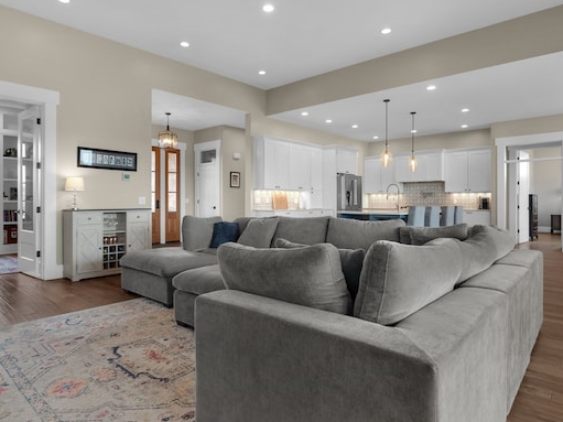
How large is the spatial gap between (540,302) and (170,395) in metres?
2.80

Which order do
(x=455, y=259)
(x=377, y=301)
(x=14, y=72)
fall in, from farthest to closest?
(x=14, y=72), (x=455, y=259), (x=377, y=301)

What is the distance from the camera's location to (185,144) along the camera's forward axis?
31.0 ft

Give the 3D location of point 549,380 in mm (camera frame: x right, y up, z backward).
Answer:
(1590, -1013, -2295)

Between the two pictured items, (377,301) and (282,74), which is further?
(282,74)

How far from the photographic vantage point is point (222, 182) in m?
8.96

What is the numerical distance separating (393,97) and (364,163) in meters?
4.66

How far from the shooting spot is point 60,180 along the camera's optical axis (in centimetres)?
493

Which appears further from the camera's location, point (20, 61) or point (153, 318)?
point (20, 61)

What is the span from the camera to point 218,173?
907 cm

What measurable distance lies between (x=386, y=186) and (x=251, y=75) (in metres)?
5.61

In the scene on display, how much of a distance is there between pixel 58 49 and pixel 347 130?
6582 mm

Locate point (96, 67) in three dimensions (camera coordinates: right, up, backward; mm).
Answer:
(-2698, 2084, -5223)

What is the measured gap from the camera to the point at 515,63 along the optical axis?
5.15 meters

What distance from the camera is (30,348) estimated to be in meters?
2.55

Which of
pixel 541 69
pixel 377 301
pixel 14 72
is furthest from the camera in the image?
pixel 541 69

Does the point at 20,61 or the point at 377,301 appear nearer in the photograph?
the point at 377,301

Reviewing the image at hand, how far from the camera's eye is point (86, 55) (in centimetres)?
512

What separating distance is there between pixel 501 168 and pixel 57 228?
29.0 ft

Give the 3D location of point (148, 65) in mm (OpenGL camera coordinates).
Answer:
(-2153, 2341, -5831)

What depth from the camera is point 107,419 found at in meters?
1.75

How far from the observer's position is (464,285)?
1.84m

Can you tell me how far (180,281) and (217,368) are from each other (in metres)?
1.66
